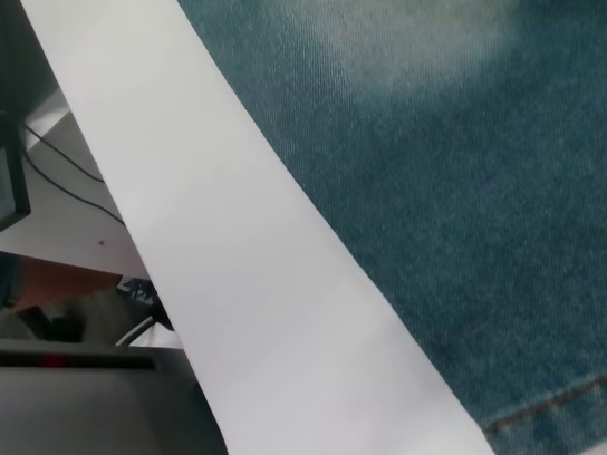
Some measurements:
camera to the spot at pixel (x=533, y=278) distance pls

It's roughly 21.0 cm from the lens.

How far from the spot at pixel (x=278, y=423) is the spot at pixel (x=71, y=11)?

My estimate is 23.4 cm.

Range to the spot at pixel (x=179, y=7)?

About 31.6 cm.

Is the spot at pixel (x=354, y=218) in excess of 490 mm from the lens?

No.

